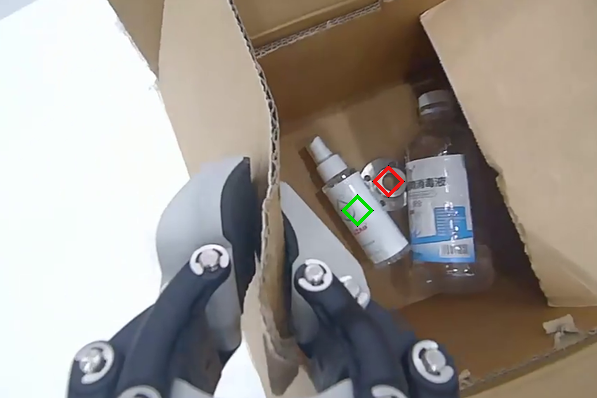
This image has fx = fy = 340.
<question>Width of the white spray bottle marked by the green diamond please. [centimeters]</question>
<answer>I'd estimate 3.7 cm.</answer>
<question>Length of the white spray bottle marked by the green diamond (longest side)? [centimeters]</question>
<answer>It's 13.7 cm long.</answer>
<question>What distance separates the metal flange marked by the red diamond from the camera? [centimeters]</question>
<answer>That's 34.3 cm.</answer>
